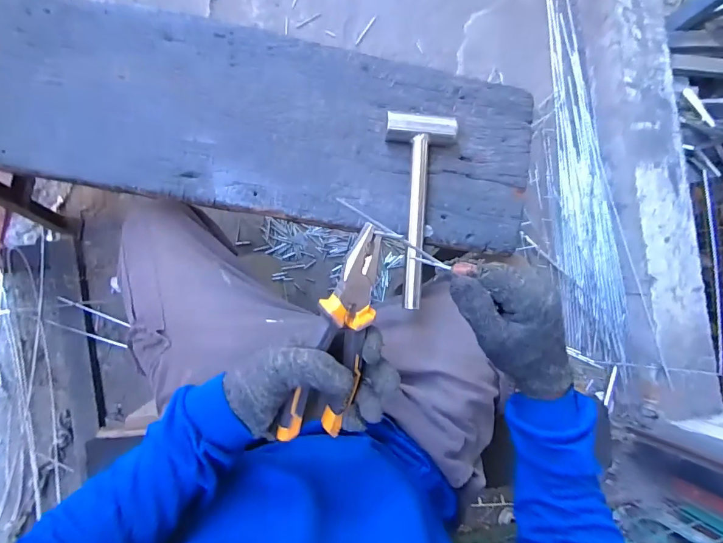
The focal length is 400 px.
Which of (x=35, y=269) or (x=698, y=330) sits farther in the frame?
(x=698, y=330)

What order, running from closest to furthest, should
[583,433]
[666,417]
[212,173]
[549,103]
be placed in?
[583,433], [212,173], [666,417], [549,103]

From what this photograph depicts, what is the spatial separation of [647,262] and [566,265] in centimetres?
17.2

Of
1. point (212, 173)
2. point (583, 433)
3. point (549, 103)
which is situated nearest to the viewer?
point (583, 433)

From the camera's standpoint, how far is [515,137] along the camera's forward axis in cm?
58.3

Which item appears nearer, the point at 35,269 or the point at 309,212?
the point at 309,212

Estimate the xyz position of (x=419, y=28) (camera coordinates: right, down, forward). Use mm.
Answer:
(146, -610, 1017)

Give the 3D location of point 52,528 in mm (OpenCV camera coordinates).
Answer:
(-244, 203, 320)

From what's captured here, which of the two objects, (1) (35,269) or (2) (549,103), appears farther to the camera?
(2) (549,103)

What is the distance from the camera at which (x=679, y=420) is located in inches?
36.19

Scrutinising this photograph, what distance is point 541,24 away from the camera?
1.06m

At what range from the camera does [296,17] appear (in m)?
0.98

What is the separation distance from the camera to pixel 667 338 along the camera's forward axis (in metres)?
0.95

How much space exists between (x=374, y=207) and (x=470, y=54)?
28.17 inches

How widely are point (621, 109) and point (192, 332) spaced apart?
1077 mm

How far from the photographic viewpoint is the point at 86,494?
1.096 feet

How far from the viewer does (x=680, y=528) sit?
2.820ft

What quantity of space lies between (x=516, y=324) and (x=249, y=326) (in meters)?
0.34

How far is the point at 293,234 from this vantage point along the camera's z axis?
3.050 feet

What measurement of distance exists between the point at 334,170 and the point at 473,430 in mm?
390

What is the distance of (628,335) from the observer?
0.99m

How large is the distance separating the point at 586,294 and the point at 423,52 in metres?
0.73

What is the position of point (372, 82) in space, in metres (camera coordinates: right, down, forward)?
(0.016, -0.263, 0.563)
